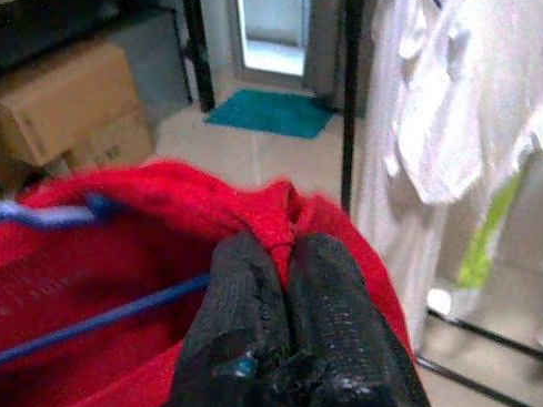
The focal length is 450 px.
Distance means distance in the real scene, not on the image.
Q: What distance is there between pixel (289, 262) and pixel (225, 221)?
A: 2.2 cm
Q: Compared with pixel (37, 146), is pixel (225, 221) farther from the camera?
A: no
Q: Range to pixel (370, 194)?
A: 86.9 cm
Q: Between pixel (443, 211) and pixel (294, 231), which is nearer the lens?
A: pixel (294, 231)
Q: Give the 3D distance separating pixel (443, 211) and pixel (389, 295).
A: 61.0 cm
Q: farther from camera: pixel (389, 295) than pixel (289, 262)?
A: yes
